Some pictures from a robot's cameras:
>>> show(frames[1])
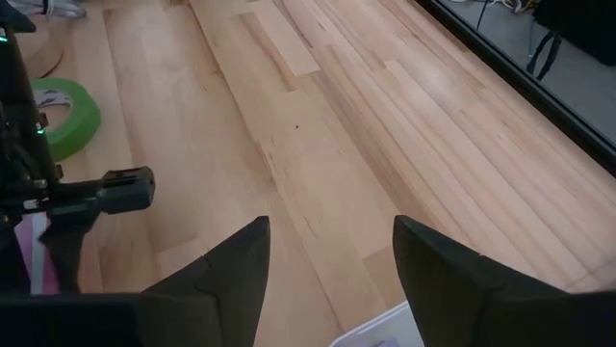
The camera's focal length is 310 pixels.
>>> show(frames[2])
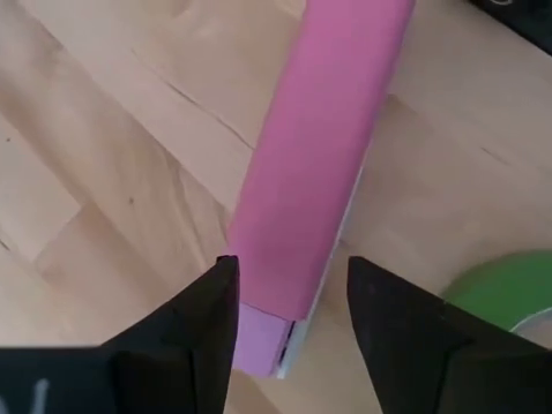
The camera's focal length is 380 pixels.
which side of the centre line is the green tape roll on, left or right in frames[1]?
left
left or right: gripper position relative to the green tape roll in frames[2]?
left
